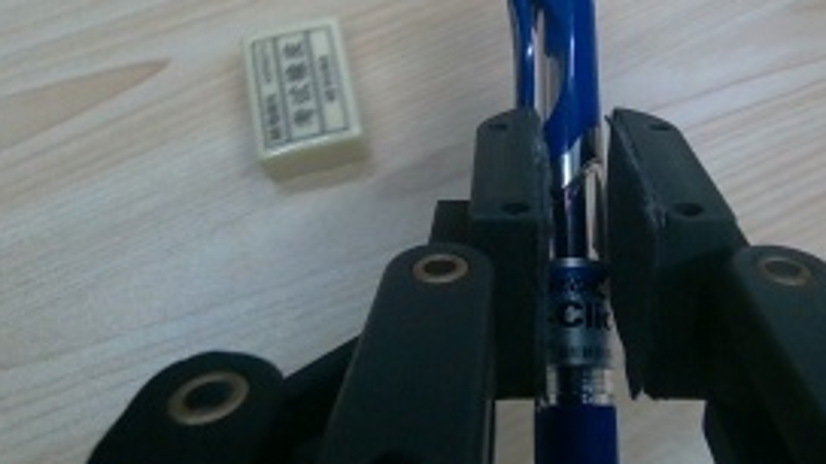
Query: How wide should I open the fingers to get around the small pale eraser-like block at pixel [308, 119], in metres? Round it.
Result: 0.02 m
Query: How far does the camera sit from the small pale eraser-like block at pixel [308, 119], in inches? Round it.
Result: 5 in
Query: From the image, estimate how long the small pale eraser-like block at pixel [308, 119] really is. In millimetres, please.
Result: 33 mm
